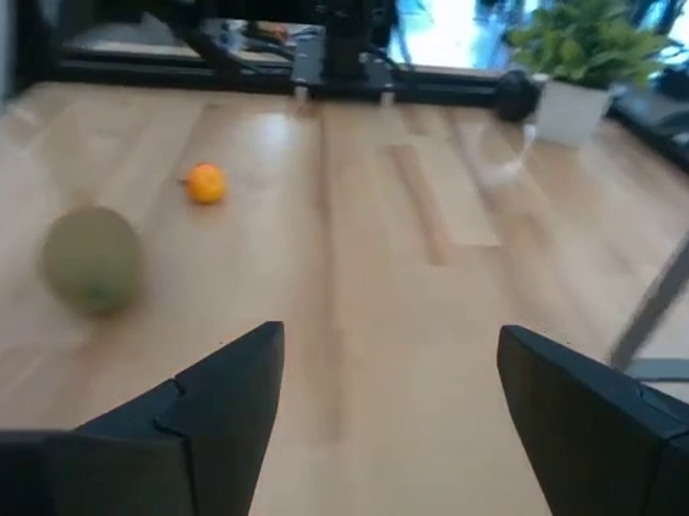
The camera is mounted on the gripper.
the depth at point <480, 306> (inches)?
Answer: 12.0 inches
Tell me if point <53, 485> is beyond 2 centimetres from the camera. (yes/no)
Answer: Yes
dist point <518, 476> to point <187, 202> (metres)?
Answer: 0.299 metres
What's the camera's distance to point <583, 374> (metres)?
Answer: 0.078 metres
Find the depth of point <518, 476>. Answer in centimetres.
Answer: 21.3 centimetres
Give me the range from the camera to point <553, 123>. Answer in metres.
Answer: 0.517 metres
